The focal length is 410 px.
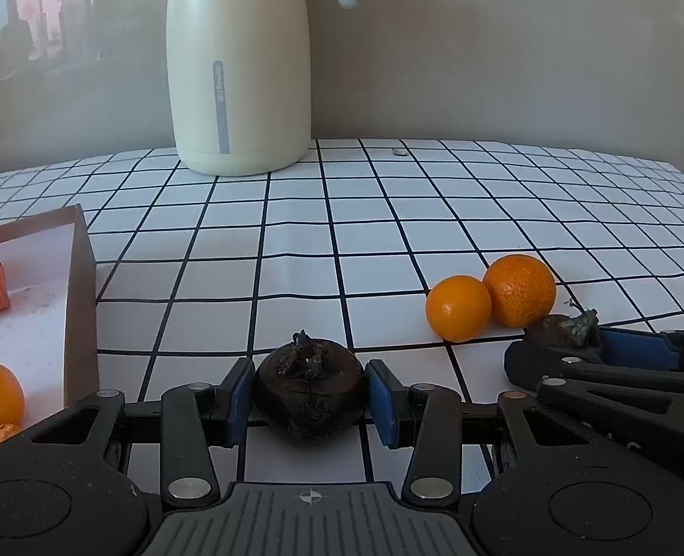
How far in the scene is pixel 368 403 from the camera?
0.446ft

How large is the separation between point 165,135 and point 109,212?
175 mm

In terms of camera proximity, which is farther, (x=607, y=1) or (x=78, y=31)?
(x=607, y=1)

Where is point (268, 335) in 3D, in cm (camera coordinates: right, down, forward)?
(-3.6, 2.8, 19.6)

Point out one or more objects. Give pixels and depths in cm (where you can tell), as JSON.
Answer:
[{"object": "box", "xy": [82, 308]}, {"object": "dark fruit", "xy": [309, 395], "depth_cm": 12.6}]

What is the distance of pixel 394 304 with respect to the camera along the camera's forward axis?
0.719 ft

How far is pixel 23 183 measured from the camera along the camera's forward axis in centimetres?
35.5

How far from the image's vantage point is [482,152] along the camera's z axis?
1.405 feet

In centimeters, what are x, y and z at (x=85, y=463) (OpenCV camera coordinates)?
(-4.6, 3.4, 5.8)

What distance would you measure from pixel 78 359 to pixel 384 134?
0.41m

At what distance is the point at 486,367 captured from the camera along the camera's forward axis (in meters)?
0.18

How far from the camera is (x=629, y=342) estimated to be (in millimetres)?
150

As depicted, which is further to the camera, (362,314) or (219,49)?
(219,49)

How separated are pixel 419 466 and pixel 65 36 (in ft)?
1.74

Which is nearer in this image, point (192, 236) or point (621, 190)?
point (192, 236)

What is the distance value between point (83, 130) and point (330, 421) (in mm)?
476

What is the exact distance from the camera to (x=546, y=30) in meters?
0.39

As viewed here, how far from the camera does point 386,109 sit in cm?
44.4
